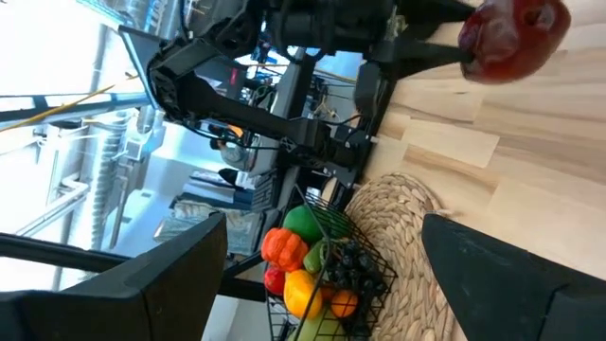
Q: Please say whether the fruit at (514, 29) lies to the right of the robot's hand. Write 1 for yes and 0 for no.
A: 1
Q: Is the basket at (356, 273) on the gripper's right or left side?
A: right
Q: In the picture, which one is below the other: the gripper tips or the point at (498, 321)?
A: the point at (498, 321)
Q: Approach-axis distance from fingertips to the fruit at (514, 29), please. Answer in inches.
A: 7.4 inches
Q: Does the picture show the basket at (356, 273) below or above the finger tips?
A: below
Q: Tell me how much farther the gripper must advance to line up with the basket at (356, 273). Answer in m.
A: 0.243 meters
